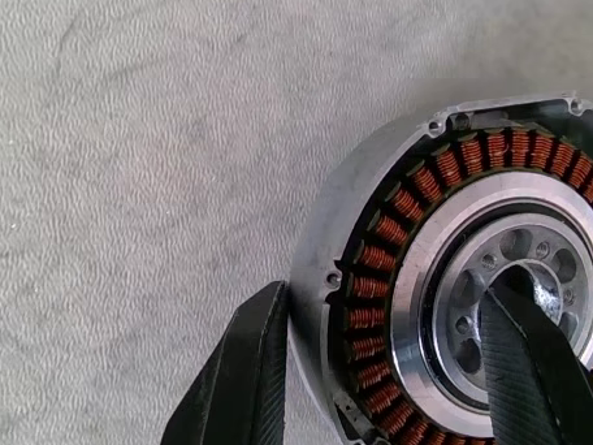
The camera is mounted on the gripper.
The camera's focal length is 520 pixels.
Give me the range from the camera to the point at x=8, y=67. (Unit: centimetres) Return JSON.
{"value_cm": 10.0}
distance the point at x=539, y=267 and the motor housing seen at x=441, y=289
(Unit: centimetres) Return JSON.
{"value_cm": 2.3}
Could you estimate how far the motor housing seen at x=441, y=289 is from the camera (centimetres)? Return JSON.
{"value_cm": 9.7}
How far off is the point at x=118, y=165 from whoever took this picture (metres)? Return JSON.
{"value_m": 0.106}
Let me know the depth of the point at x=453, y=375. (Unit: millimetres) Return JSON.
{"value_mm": 98}
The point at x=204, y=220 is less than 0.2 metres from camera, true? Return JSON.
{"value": true}
